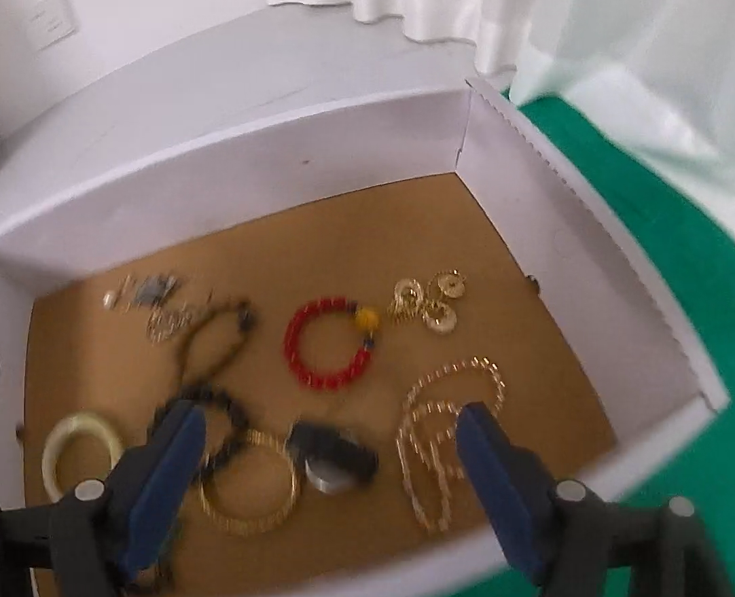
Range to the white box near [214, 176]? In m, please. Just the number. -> 0.292
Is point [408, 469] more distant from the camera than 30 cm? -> No.
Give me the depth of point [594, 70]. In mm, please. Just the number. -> 381
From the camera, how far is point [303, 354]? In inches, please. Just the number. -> 10.5
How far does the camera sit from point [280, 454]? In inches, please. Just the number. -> 9.2
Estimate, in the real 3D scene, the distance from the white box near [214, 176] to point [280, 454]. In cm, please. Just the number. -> 20.7
